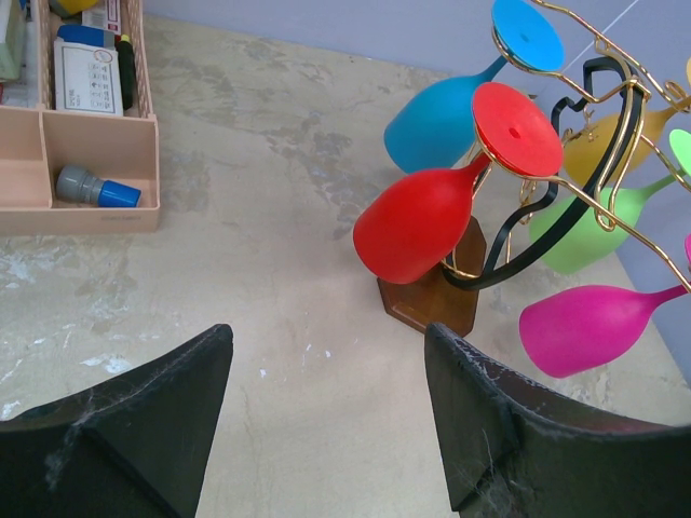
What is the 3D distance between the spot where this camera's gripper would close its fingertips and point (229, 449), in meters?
0.27

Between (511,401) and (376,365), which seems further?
(376,365)

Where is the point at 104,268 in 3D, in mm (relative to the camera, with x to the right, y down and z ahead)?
(-223, 5, 376)

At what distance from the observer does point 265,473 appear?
361mm

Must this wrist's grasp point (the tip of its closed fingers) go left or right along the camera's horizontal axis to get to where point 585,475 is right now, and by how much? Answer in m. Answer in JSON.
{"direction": "right", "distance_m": 0.038}

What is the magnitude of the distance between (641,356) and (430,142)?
53.6 cm

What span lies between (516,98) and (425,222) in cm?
10.7

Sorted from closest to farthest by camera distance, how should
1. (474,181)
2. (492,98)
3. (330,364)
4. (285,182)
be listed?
1. (492,98)
2. (474,181)
3. (330,364)
4. (285,182)

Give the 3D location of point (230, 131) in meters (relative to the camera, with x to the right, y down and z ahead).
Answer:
(-0.146, -0.159, 0.506)

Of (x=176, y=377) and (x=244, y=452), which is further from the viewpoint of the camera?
(x=244, y=452)

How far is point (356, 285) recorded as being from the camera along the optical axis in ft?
1.60

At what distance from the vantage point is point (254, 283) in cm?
43.4

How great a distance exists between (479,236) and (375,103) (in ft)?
0.86

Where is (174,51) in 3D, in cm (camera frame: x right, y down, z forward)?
(-22.2, -26.6, 52.2)

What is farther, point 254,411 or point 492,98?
point 254,411

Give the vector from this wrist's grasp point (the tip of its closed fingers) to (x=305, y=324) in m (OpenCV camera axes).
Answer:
(-0.040, 0.039, 0.291)

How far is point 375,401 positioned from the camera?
43.5 centimetres

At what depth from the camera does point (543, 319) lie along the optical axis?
0.41 metres

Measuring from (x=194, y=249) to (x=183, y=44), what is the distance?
29.5 cm

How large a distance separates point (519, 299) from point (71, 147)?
56.1 centimetres

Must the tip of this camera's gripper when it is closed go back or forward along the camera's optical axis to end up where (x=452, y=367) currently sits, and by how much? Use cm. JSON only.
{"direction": "back", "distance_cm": 3.8}

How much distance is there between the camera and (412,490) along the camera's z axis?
0.41 m

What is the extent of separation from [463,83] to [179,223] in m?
0.31

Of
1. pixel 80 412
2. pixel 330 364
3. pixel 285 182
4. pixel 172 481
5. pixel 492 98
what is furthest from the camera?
pixel 285 182

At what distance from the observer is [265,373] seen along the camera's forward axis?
399 millimetres

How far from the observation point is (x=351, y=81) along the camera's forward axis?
0.65 m

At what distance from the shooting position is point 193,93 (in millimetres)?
507
